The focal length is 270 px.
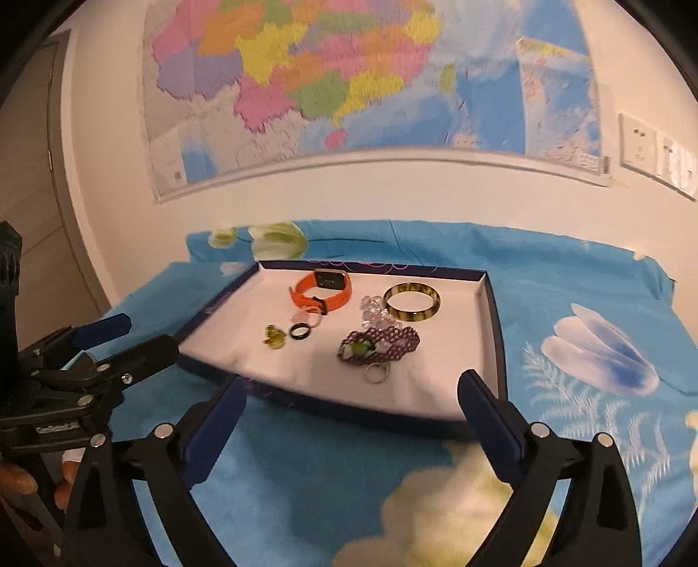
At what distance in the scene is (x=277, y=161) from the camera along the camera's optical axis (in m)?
0.39

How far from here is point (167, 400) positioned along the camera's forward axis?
0.653 ft

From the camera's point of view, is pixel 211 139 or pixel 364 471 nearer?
pixel 364 471

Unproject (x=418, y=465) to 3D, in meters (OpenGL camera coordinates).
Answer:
(0.043, -0.103, -0.141)

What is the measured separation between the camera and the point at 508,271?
0.33 m

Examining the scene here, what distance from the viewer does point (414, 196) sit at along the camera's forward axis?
0.36m

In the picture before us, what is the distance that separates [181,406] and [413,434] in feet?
0.65

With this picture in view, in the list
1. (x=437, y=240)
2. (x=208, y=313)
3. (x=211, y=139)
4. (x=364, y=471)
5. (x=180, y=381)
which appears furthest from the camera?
(x=211, y=139)

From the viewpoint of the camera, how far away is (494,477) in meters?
0.12

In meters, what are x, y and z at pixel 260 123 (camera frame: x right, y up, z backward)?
(-0.149, 0.298, -0.356)

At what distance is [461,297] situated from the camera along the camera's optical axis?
28.0 cm

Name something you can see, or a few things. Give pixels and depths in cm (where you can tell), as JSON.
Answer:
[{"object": "blue flowered cloth", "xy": [589, 332]}, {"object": "green trinket", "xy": [275, 337], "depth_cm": 24.7}, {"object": "small metal ring", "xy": [376, 374]}, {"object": "dark blue tray", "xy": [491, 314], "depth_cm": 22.1}, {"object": "yellow-green bangle", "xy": [412, 302]}, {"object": "orange watch", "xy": [323, 290]}]

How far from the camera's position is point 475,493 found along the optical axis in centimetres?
11.6

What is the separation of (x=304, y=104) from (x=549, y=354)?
0.45 metres

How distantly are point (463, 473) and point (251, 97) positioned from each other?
546 mm

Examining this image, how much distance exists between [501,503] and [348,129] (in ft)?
1.45

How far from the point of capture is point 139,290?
0.41 metres

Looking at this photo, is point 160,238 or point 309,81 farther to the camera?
point 160,238
